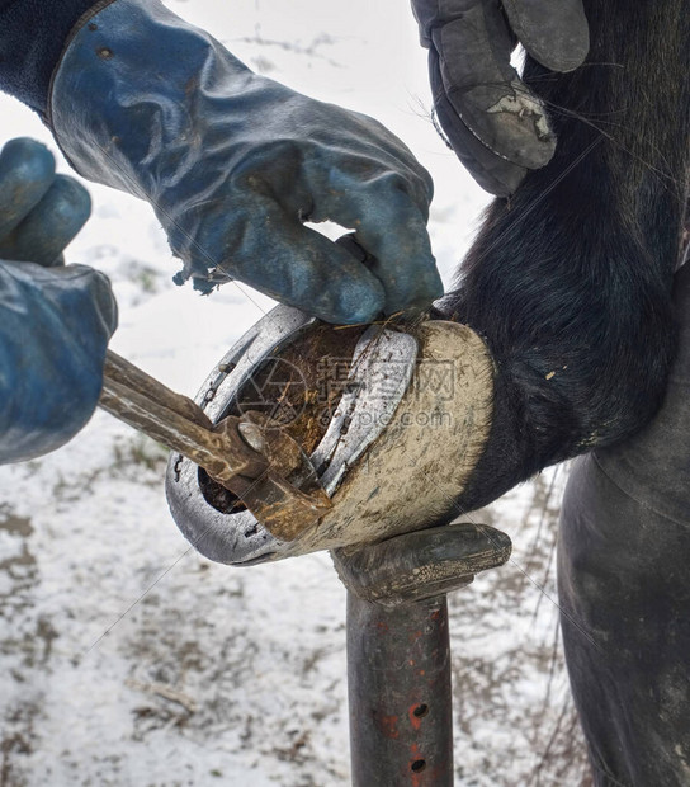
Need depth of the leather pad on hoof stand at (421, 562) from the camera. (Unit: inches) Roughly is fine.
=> 26 inches
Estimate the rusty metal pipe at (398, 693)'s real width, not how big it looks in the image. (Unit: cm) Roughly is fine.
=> 5 centimeters
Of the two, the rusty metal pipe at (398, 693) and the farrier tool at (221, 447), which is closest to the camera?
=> The farrier tool
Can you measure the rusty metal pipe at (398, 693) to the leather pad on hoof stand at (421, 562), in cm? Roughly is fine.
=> 10 centimeters
